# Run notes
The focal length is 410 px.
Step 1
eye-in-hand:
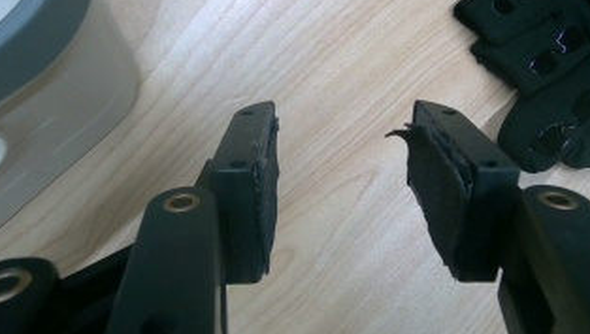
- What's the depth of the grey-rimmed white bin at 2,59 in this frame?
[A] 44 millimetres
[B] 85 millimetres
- [B] 85 millimetres
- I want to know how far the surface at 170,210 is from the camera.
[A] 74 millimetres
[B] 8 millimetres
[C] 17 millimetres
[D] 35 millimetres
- [A] 74 millimetres
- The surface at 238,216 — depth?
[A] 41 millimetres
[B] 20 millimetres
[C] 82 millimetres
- [C] 82 millimetres
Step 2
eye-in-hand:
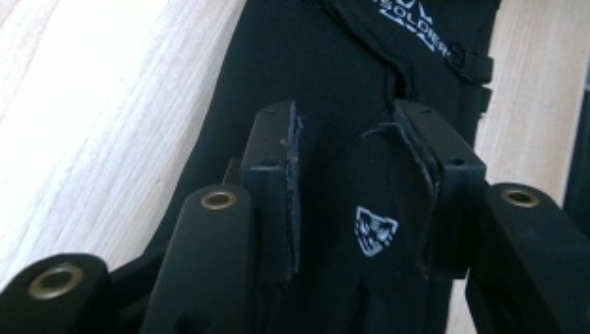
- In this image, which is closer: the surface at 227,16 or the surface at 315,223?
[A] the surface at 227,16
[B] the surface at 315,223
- [B] the surface at 315,223
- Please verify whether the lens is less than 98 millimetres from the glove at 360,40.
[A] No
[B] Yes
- [A] No
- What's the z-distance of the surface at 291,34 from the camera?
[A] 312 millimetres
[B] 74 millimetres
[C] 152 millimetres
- [C] 152 millimetres
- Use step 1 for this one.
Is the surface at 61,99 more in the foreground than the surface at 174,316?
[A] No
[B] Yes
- [A] No
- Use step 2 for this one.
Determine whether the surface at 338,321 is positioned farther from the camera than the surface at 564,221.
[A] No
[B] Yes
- [B] Yes
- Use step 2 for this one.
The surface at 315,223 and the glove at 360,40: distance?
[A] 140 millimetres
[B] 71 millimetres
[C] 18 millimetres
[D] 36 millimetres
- [B] 71 millimetres
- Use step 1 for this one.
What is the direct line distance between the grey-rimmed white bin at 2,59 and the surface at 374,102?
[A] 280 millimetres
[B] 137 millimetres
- [B] 137 millimetres
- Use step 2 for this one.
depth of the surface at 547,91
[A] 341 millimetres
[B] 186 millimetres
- [B] 186 millimetres
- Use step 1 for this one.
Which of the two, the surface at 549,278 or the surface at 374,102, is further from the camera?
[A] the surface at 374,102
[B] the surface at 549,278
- [A] the surface at 374,102
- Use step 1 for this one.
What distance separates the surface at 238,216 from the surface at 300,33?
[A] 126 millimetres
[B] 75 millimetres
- [A] 126 millimetres
